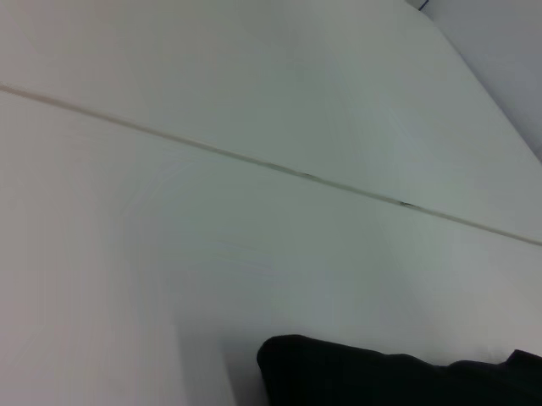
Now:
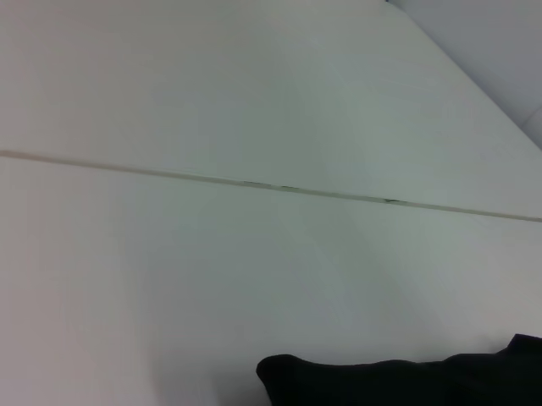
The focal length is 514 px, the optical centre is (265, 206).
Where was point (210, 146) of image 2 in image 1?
[236, 123]
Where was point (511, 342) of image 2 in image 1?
[510, 356]
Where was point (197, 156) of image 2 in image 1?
[223, 131]
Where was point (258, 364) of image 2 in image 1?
[265, 341]
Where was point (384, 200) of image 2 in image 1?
[399, 202]
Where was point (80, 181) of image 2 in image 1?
[108, 137]
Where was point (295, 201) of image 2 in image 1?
[313, 189]
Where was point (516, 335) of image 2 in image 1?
[515, 350]
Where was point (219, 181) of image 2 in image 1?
[242, 158]
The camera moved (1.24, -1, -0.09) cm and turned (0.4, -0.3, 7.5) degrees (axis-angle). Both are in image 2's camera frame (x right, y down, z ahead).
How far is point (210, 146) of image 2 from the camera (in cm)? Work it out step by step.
Same point in image 1: (236, 123)
Lens distortion: small
With the camera's turn undone = (236, 123) rotated by (-0.4, 0.3, -7.5) degrees = (228, 131)
Disparity in x = 228 − 210 = 18 px
Pixels from centre = 228 − 265 = -37 px
Depth = (focal length × move right − pixels from centre × move ahead) / disparity = (514 × 1.24 − (-37) × (-0.09)) / 18 = (637.36 − 3.33) / 18 = 634.03 / 18 = 35.2 cm
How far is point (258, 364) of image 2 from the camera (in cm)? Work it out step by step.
Same point in image 1: (265, 341)
Lens distortion: small
With the camera's turn undone = (265, 341) rotated by (-0.4, 0.3, -7.5) degrees = (286, 344)
Disparity in x = 286 − 258 = 28 px
Pixels from centre = 286 − 265 = 21 px
Depth = (focal length × move right − pixels from centre × move ahead) / disparity = (514 × 1.24 − 21 × (-0.09)) / 28 = (637.36 − (-1.89)) / 28 = 639.25 / 28 = 22.8 cm
